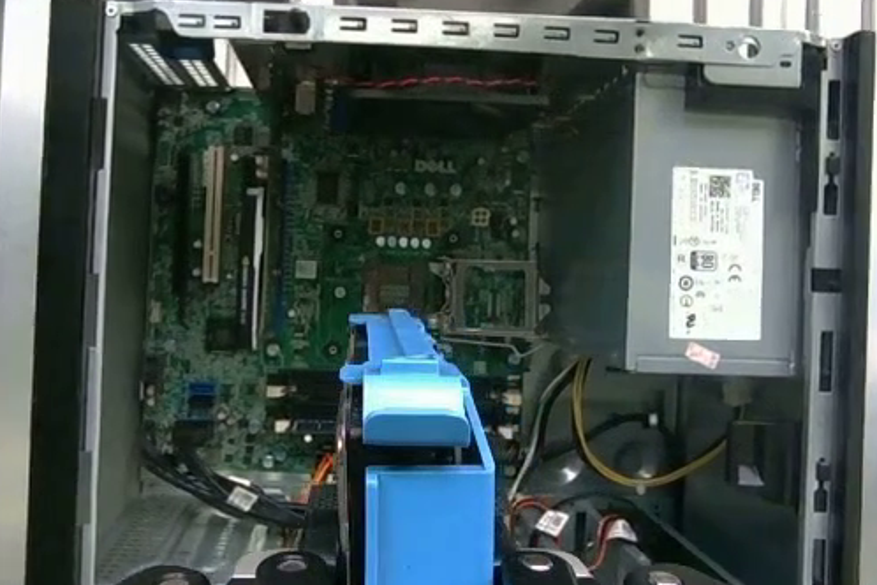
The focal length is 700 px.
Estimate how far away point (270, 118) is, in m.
0.451
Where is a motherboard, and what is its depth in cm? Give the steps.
Position in the image: (300, 222)
Edges: (150, 272), (539, 292)
Apparent size = √((539 - 150)² + (292 - 272)²) = 390 px
Real size ≈ 24.5 cm
Depth = focal length · real size / apparent size = 700 · 24.5 / 390 = 44.0 cm
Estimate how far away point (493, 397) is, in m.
0.445
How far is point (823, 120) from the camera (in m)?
0.307
